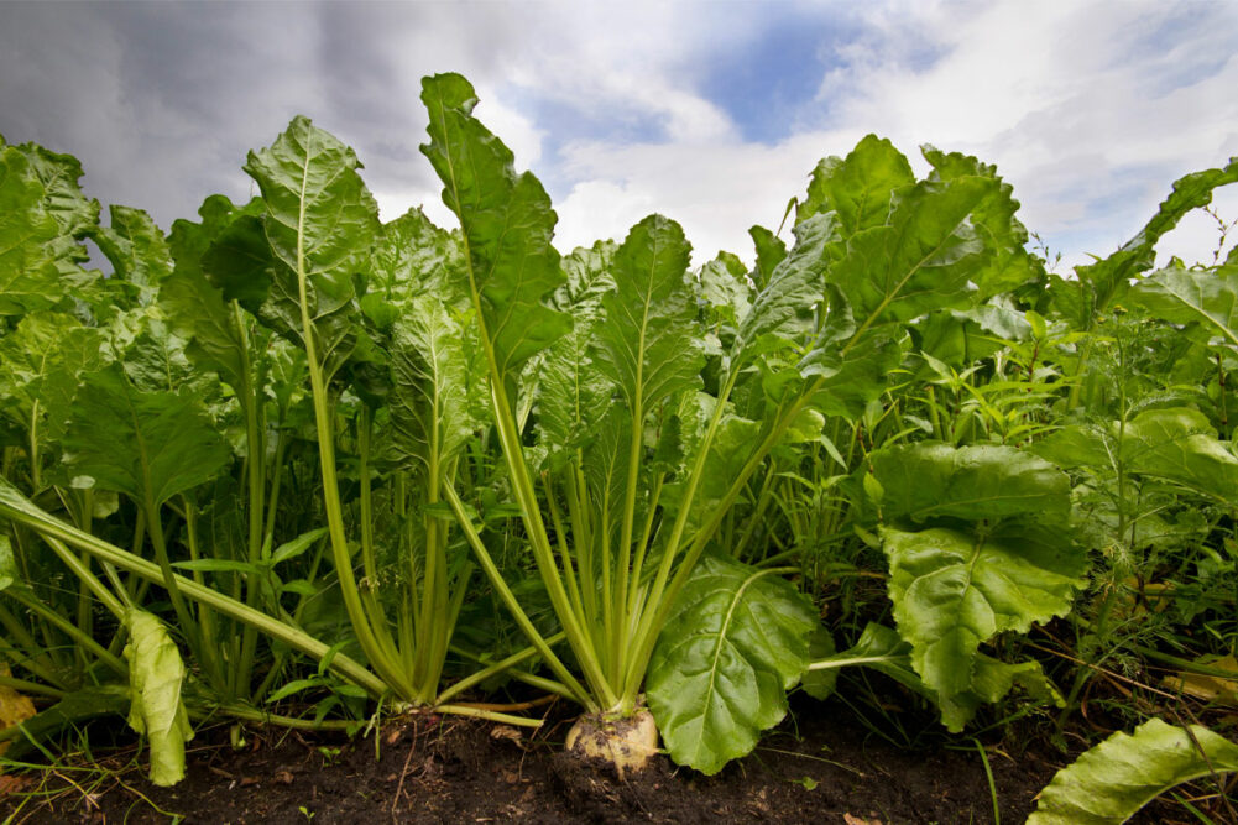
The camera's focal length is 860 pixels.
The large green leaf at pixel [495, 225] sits 823 millimeters from the camera.
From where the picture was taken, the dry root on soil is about 857 millimeters away.
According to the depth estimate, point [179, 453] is 859 millimeters from the camera.
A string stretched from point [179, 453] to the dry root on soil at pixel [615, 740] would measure 523 millimeters.
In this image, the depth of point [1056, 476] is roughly 874 millimeters.
